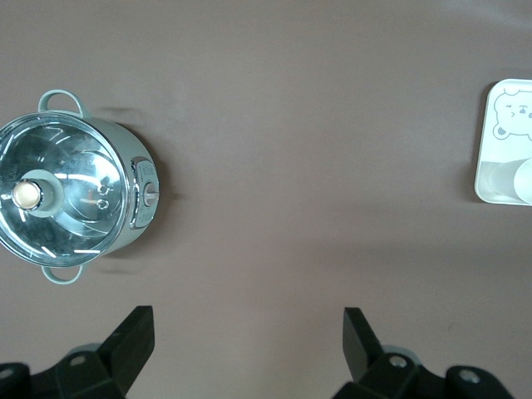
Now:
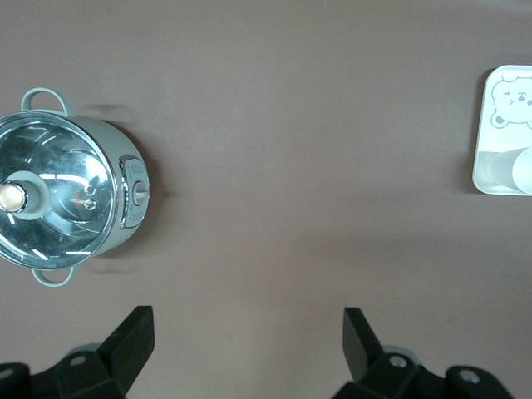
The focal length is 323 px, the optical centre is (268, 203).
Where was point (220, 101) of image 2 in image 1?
[230, 107]
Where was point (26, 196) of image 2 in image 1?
[41, 194]
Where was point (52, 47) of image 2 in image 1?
[68, 51]
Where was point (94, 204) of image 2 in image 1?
[106, 203]
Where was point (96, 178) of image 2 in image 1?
[107, 178]
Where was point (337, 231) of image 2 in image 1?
[342, 236]
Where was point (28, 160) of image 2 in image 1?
[41, 159]
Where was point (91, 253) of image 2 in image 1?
[101, 251]
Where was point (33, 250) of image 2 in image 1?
[43, 248]
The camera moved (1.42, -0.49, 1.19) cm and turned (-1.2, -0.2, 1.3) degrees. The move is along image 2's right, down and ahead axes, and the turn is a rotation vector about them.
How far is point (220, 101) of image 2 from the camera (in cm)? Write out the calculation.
Match in image 1: (230, 107)
Lens distortion: small
Without the rotation = (230, 107) rotated by (1.2, 0.2, -1.3) degrees = (229, 101)
Parallax in x = 229 - 220 = 9 px, too small to triangulate
Estimated depth ≈ 58.4 cm
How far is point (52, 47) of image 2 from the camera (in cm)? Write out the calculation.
Match in image 1: (68, 51)
Lens distortion: small
Without the rotation = (68, 51) rotated by (1.2, 0.2, -1.3) degrees = (64, 48)
Parallax in x = 64 - 52 = 12 px
Pixels from centre = 64 - 268 = -204 px
Depth = (focal length * move right - pixels from centre * move ahead) / parallax = (323 * 1.42 - (-204) * 1.19) / 12 = (458.66 - (-242.76)) / 12 = 701.42 / 12 = 58.5 cm
